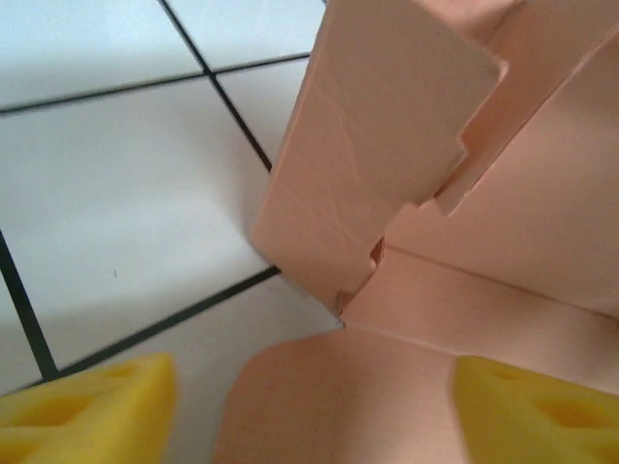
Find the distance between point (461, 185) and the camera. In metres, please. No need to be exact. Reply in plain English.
It's about 0.08 m away.
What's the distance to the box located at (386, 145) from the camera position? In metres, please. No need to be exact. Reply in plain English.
Approximately 0.09 m.
